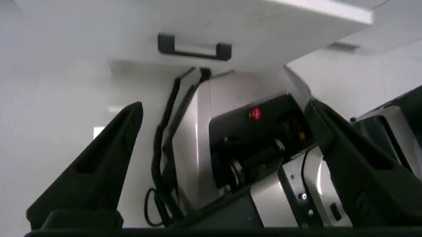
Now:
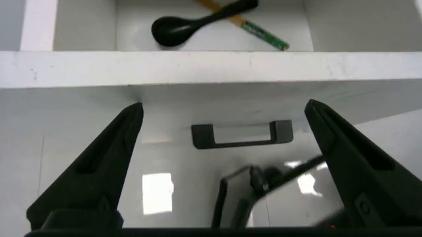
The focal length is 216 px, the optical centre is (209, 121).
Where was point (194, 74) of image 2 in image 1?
out of view
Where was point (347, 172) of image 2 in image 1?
on the gripper
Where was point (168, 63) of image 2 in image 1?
out of view
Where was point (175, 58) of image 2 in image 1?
out of view
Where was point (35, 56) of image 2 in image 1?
out of view
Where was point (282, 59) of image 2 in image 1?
out of view
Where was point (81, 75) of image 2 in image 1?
out of view
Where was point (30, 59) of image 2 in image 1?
out of view
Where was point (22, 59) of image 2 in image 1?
out of view
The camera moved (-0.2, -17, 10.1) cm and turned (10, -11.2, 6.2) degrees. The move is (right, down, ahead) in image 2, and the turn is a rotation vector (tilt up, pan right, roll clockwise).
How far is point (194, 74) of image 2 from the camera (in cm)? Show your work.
Same point in image 1: out of view, so can't triangulate
Depth ≈ 10.5 cm
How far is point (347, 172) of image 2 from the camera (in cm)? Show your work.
Same point in image 1: it moves with the camera, so can't triangulate
Depth ≈ 8.8 cm
